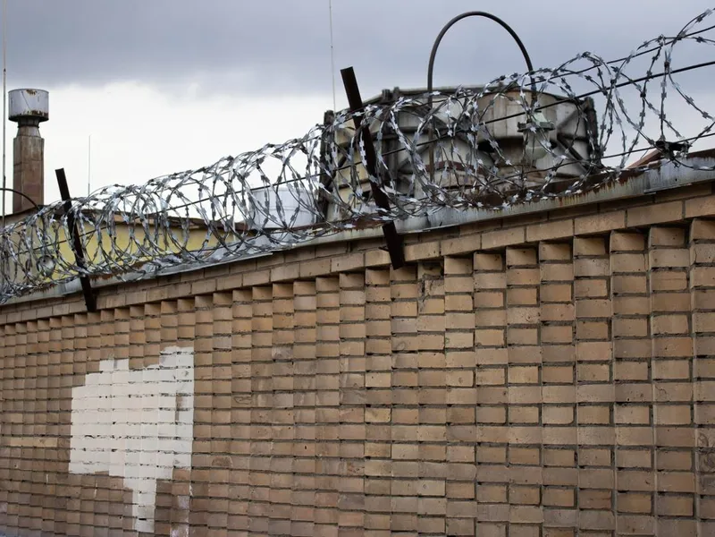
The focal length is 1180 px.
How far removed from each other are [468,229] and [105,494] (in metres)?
4.29

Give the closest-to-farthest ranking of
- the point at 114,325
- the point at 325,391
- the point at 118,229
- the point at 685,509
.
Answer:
the point at 685,509 < the point at 325,391 < the point at 114,325 < the point at 118,229

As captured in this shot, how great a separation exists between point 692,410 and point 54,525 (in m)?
6.33

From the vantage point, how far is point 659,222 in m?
4.98

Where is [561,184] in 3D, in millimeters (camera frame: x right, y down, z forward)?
(955, -391, 5496)

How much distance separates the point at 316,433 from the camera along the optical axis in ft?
22.6

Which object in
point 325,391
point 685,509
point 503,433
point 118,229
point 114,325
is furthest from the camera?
point 118,229

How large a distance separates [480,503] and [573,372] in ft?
2.80

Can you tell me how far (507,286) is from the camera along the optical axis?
574 cm

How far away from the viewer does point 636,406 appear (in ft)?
16.6

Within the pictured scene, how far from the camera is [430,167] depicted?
248 inches

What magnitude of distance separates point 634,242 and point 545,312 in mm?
594

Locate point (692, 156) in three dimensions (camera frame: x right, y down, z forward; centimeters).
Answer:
(136, -46, 479)

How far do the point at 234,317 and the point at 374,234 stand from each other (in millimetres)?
1525

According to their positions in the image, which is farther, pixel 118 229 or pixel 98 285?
pixel 118 229

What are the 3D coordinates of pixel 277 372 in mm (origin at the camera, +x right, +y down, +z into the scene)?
(-494, 643, 7258)

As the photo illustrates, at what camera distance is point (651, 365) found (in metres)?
5.02

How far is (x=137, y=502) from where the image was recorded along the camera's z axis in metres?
8.53

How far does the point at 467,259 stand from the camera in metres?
6.07

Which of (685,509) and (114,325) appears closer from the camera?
(685,509)

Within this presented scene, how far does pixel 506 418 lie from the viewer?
18.8 feet

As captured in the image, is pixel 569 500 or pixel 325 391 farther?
pixel 325 391

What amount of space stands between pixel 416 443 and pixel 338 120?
175 cm
